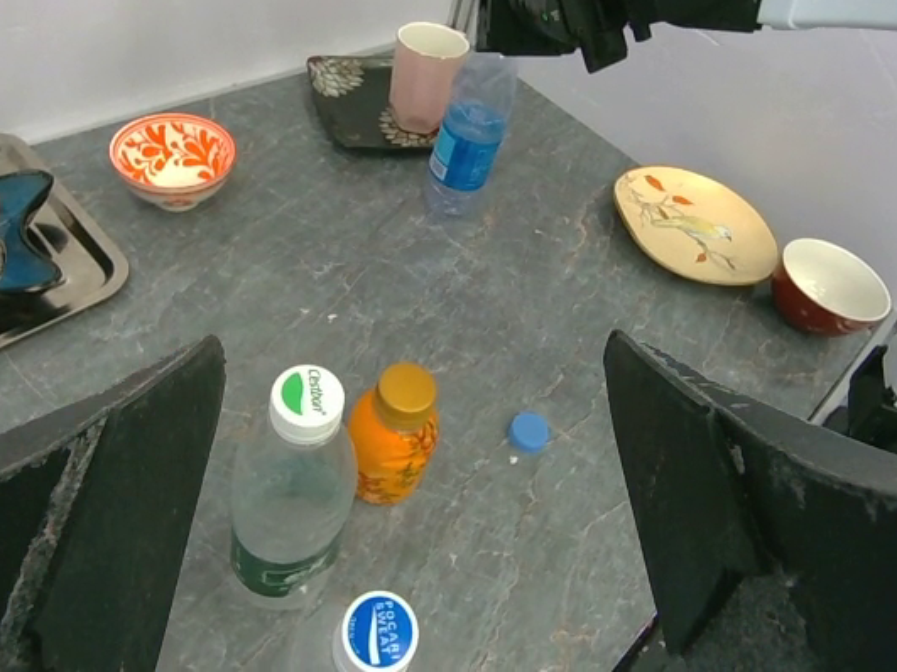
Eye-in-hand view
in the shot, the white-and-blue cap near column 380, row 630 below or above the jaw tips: below
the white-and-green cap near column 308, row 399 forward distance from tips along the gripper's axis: 6 cm
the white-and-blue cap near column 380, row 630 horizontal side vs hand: left
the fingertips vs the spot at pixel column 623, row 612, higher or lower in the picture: higher
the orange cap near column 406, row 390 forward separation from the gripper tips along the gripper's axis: 13 cm
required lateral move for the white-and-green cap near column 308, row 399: left
